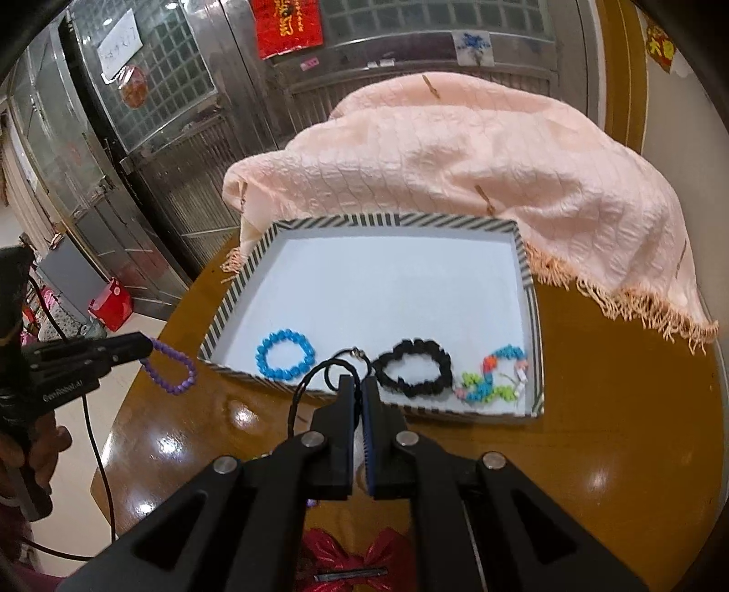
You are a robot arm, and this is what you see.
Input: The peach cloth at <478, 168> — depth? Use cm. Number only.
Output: 29.3
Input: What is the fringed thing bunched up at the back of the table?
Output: It looks like a peach-coloured scarf or shawl.
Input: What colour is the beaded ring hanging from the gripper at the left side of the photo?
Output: It is purple.
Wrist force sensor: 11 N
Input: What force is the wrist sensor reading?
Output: 11 N
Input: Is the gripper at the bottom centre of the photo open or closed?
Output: It looks closed or nearly closed, with its two fingertips right next to each other.
